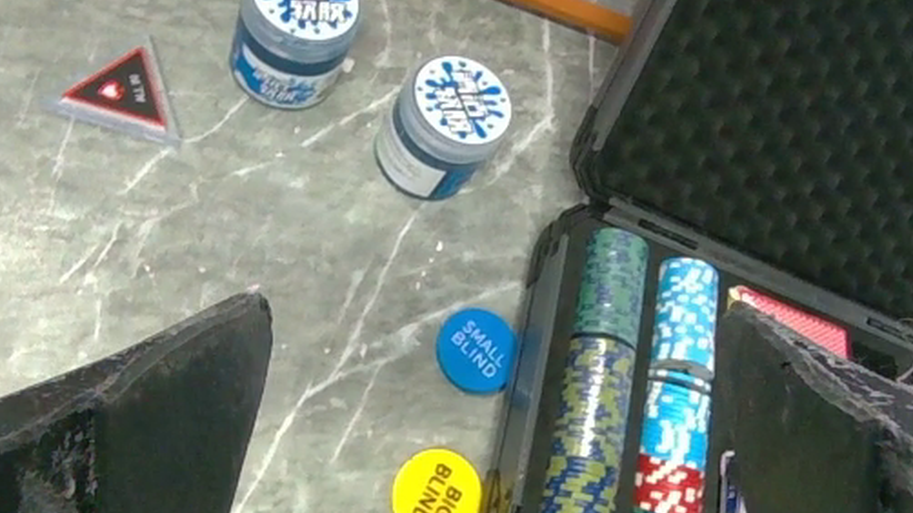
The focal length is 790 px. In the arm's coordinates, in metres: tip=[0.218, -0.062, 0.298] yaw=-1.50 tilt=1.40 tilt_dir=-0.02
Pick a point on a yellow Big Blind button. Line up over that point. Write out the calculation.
Yellow Big Blind button: pixel (435, 495)
Spot straight below the gripper: (241, 505)
Offset right in the picture ≈ 0.096 m
Offset up in the picture ≈ 0.011 m
Picture right, in the arm's axes = (cos(yaw), sin(yaw)) = (cos(-1.50), sin(-1.50)) = (0.071, -0.997)
Picture up, in the arm's axes = (-sin(yaw), cos(yaw)) = (0.997, 0.071)
Move = offset right × picture right + offset up × picture up = 0.096 × (0.071, -0.997) + 0.011 × (0.997, 0.071) = (0.018, -0.095) m
New position = tip + move = (0.218, -0.062) + (0.018, -0.095) = (0.236, -0.157) m
Distance to move = √(0.018² + (-0.095)²) = 0.097 m
Lined up already (within 0.02 m)? 0.097 ≥ 0.02, so no
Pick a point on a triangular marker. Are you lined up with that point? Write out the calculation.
Triangular marker: pixel (119, 99)
Spot straight below the gripper: (241, 505)
Offset right in the picture ≈ -0.102 m
Offset up in the picture ≈ 0.201 m
Picture right, in the arm's axes = (cos(yaw), sin(yaw)) = (cos(-1.50), sin(-1.50)) = (0.071, -0.997)
Picture up, in the arm's axes = (-sin(yaw), cos(yaw)) = (0.997, 0.071)
Move = offset right × picture right + offset up × picture up = -0.102 × (0.071, -0.997) + 0.201 × (0.997, 0.071) = (0.193, 0.116) m
New position = tip + move = (0.218, -0.062) + (0.193, 0.116) = (0.411, 0.054) m
Distance to move = √(0.193² + 0.116²) = 0.225 m
Lined up (within 0.02 m)? 0.225 ≥ 0.02, so no
